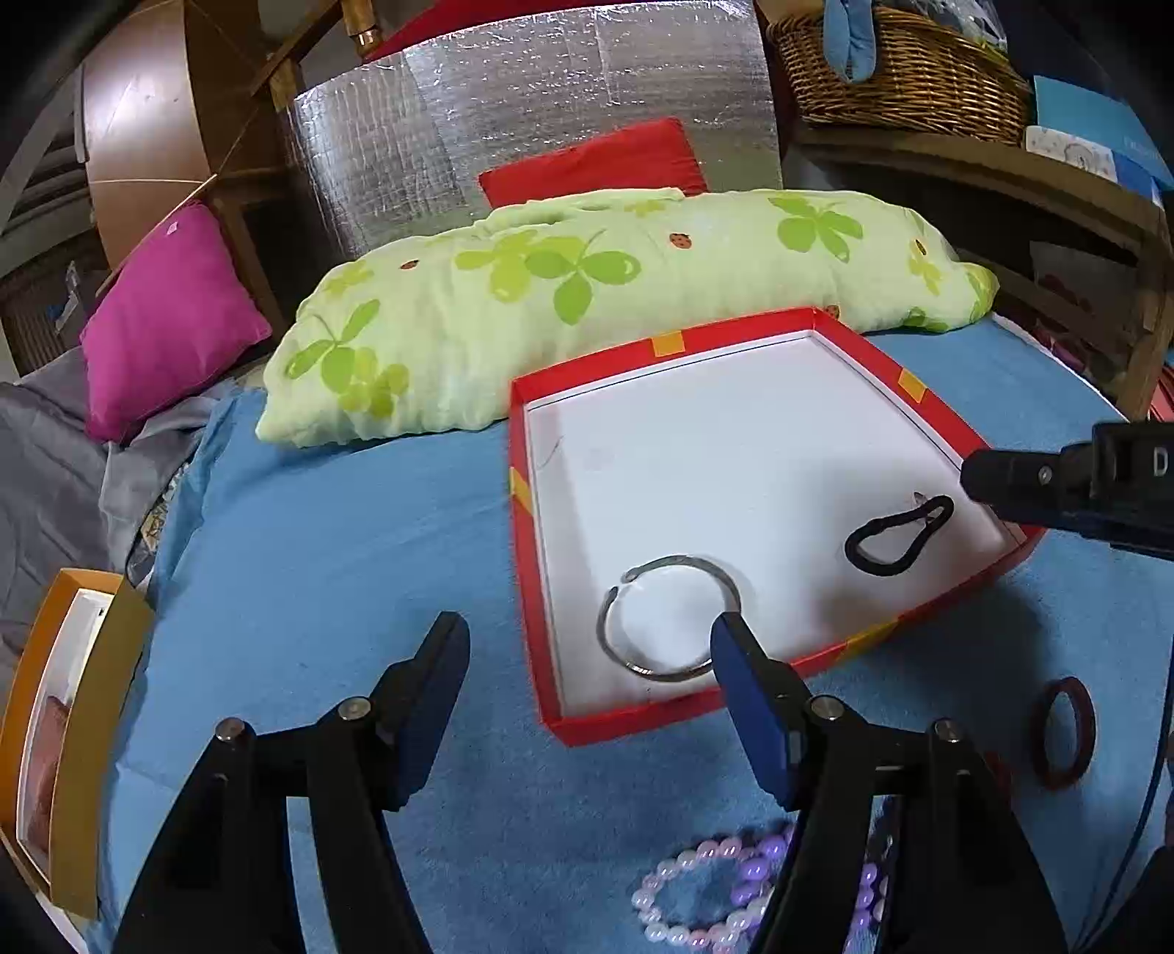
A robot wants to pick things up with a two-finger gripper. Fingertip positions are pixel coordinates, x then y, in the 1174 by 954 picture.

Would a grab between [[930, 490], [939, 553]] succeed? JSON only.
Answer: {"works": true}

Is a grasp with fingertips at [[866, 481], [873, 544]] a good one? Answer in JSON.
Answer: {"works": false, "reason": "slips"}

